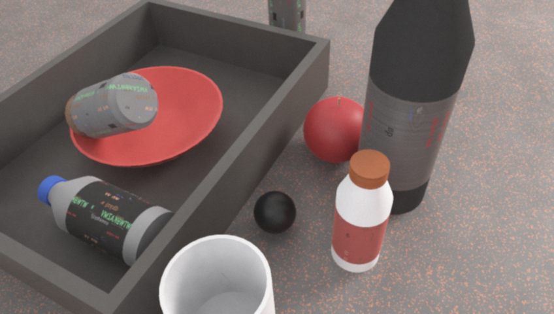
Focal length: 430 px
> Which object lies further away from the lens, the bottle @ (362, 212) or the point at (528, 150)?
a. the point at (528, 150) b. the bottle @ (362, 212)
a
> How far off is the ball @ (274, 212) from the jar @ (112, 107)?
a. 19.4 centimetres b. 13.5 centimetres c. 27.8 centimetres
a
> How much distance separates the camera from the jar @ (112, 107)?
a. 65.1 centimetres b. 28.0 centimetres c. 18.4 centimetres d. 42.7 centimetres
d
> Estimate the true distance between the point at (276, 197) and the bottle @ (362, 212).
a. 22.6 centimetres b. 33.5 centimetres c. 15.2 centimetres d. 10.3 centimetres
d
